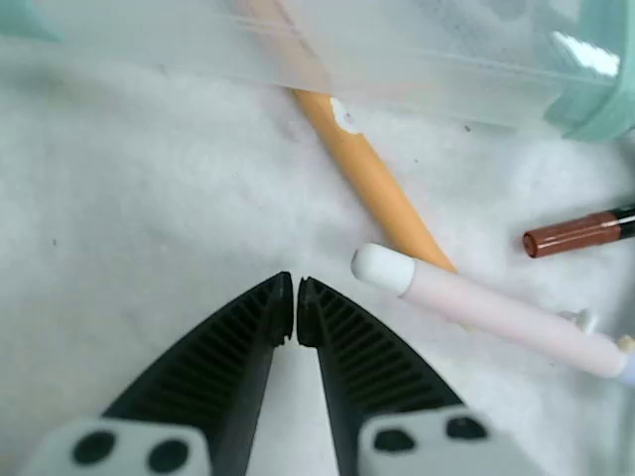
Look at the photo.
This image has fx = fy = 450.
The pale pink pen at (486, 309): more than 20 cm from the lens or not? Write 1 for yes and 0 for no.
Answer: 0
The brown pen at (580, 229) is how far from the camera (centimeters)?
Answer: 15.5 cm
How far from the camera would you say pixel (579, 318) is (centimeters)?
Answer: 14.6 cm
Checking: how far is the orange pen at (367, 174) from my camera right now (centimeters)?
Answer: 15.3 cm
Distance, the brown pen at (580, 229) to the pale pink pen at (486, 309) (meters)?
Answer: 0.046 m
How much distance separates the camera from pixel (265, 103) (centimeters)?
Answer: 16.2 cm
